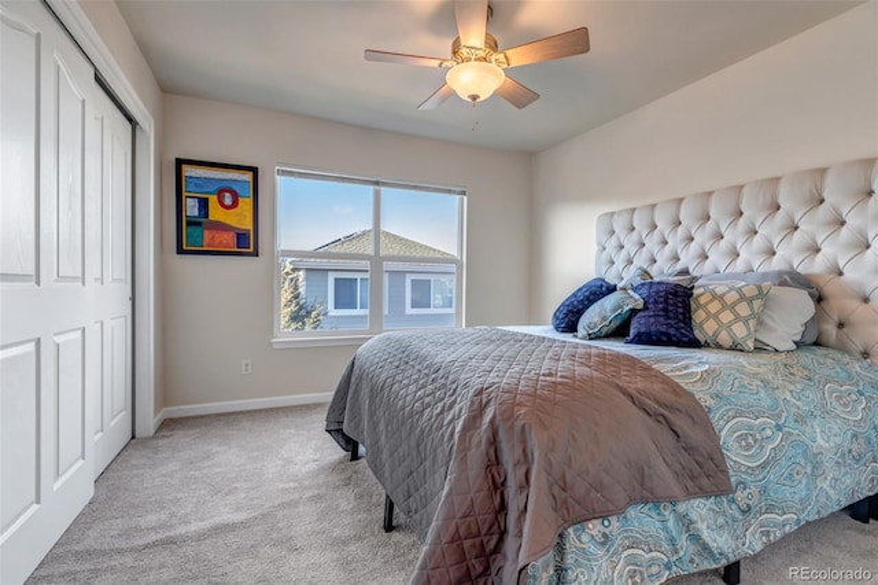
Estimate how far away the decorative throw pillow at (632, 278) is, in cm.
268.4
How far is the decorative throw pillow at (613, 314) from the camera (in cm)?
218.0
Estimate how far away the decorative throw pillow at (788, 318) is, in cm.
184.1
